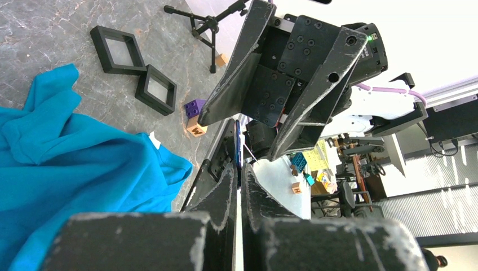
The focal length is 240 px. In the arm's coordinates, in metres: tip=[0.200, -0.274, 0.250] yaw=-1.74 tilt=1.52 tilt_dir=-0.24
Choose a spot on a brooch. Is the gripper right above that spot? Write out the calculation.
Brooch: at (238, 144)
Going straight down, the gripper lands at: (109, 210)
Error right in the picture ≈ -0.012 m (measured parallel to the ground, though from here the point appears right of the landing spot)
Error up in the picture ≈ 0.007 m
Picture right, in the arm's axes = (cos(yaw), sin(yaw)) = (cos(-1.74), sin(-1.74)) = (-0.168, -0.986)
Picture up, in the arm's axes = (-sin(yaw), cos(yaw)) = (0.986, -0.168)
Move = error right · picture right + error up · picture up = -0.012 · (-0.168, -0.986) + 0.007 · (0.986, -0.168) = (0.009, 0.011) m
Target = tip + move = (0.200, -0.274) + (0.009, 0.011) = (0.209, -0.263) m
Length of the move = √(0.009² + 0.011²) = 0.014 m
Lined up (within 0.02 m)? 0.014 < 0.02, so yes
